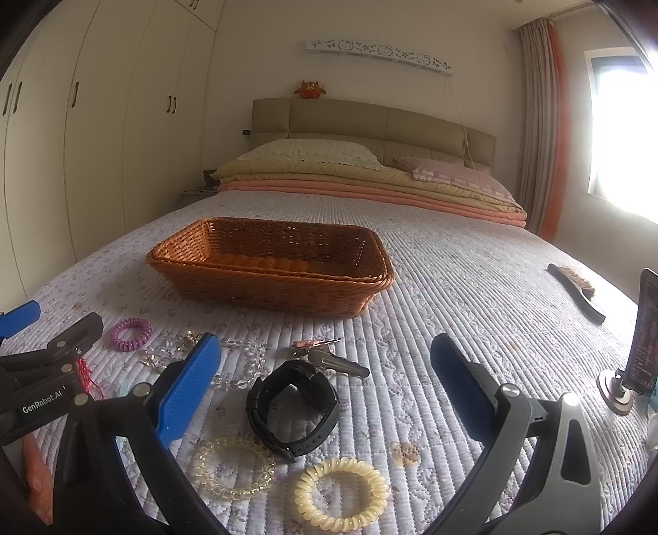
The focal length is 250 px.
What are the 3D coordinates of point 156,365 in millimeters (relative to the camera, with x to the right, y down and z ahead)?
(-158, 90, 181)

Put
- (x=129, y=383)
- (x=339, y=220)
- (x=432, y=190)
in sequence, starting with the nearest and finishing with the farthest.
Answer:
(x=129, y=383) → (x=339, y=220) → (x=432, y=190)

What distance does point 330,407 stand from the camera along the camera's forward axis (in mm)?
146

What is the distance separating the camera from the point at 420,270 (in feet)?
1.432

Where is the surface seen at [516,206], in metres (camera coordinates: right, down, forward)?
(1.119, -0.364, 1.170)

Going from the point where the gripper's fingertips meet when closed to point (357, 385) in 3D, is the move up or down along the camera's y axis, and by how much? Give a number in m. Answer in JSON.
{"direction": "down", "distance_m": 0.063}

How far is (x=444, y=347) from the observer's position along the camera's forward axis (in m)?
0.093

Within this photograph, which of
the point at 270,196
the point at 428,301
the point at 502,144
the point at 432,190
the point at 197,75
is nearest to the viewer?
the point at 428,301

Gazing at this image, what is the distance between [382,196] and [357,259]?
2.838 ft

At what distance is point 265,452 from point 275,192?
110.7 cm

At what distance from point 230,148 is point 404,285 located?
6.453 ft

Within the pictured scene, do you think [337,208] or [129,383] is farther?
[337,208]

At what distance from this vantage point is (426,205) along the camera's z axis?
3.825 feet

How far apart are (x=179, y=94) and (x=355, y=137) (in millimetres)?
1349

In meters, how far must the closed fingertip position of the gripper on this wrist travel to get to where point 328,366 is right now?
0.094

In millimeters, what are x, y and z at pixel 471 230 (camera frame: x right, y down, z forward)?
(549, -141, 850)

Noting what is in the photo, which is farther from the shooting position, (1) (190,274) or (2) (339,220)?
(2) (339,220)

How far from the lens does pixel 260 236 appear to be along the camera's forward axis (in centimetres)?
39.8

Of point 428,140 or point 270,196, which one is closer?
point 270,196

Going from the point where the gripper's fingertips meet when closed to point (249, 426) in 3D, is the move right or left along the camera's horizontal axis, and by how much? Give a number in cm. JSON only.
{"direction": "left", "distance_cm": 5.8}

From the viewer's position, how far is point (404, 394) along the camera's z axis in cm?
19.0

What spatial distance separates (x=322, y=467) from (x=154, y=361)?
0.175 m

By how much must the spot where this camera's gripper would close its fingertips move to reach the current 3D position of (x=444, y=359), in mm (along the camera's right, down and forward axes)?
(46, 1, -39)

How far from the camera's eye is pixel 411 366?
0.729 ft

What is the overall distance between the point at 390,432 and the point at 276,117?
6.154 ft

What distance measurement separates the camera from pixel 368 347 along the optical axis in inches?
9.75

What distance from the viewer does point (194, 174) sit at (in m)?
1.793
